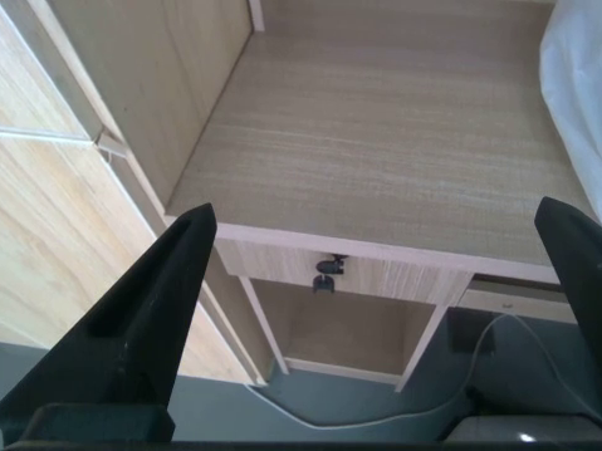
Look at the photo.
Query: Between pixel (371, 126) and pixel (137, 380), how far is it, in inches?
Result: About 16.2 inches.
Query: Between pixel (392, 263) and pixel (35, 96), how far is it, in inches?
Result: About 12.6 inches.
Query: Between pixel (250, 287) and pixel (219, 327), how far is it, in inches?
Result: About 3.7 inches.
